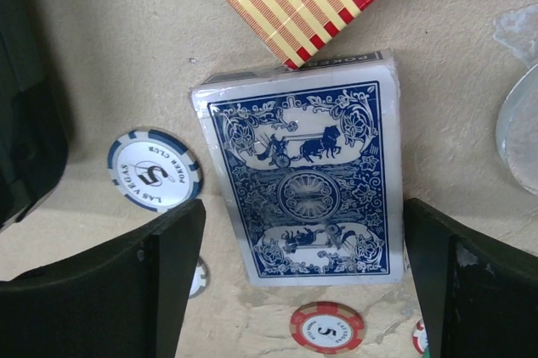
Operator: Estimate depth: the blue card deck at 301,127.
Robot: It's roughly 120 mm from the lens.
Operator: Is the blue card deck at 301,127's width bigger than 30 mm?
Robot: Yes
